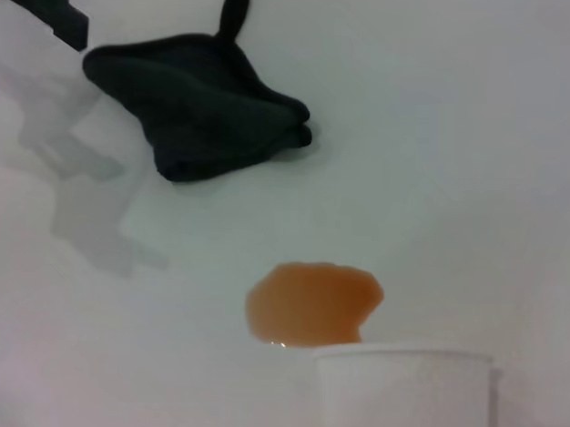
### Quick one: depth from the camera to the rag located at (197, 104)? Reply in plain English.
It's roughly 31.3 centimeters from the lens.

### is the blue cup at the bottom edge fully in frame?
The cup is white, not blue, and it's cut off by the bottom edge.

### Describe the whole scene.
A dark, blackish-green cloth is near the top of a plain white surface, with dark gripper-like tips at the top edge. Below it is an orange-brown puddle, next to a white cup that is cut off by the bottom edge. Soft grey shadows fall on the left side.

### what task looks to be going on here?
Looks like wiping up a spill with a cloth.

